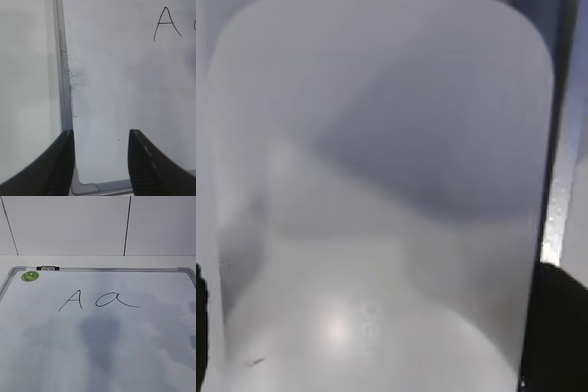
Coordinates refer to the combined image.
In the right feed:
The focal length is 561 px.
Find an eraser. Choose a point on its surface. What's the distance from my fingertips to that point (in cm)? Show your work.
Where the fingertips would meet: at (360, 298), depth ≈ 12.1 cm
Eraser: at (375, 190), depth ≈ 10.4 cm
Forward = object depth - fingertip depth = 10.4 - 12.1 = -1.7 cm
Right of the fingertips ≈ 0.3 cm
Down from the fingertips ≈ -2.4 cm
Straight-line distance = sqrt(forward^2 + right^2 + down^2) = sqrt((-1.7)^2 + 0.3^2 + (-2.4)^2) = 3.0 cm
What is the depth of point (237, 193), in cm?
10.6
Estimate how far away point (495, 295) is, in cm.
11.0
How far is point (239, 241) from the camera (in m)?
0.109
